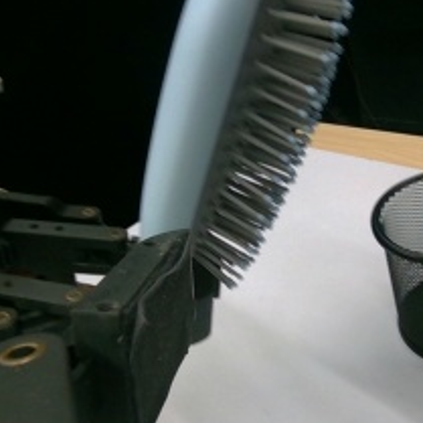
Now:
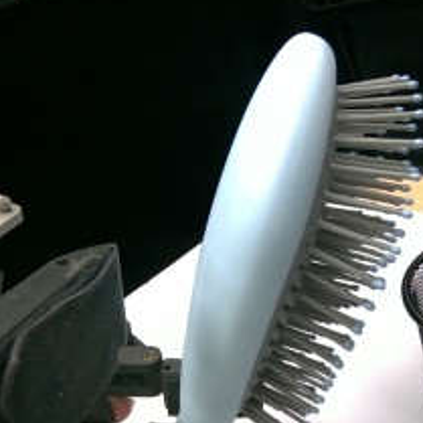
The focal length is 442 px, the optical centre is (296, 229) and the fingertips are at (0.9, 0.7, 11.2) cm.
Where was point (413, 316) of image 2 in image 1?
[382, 242]
